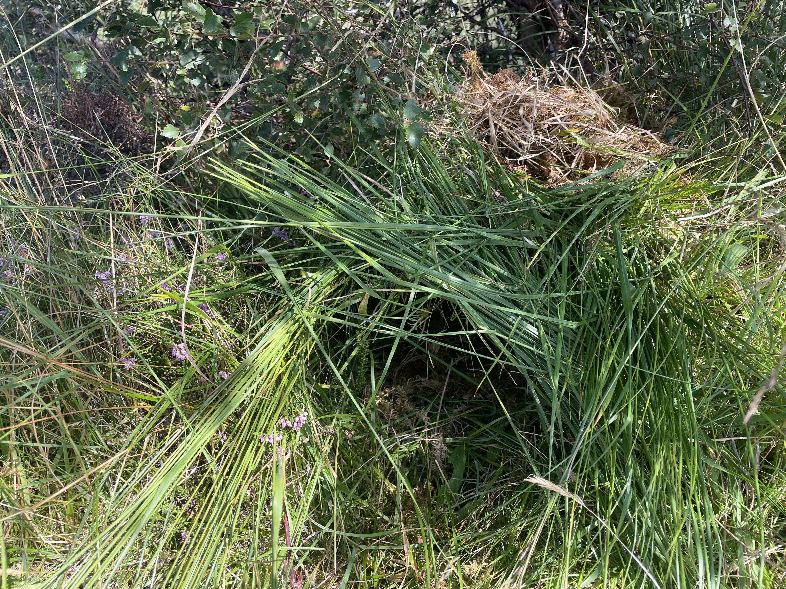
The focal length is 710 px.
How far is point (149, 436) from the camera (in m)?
1.000
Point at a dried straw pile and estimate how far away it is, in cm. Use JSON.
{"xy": [548, 125], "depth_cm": 116.7}
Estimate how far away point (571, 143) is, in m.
1.160
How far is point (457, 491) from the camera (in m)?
1.022
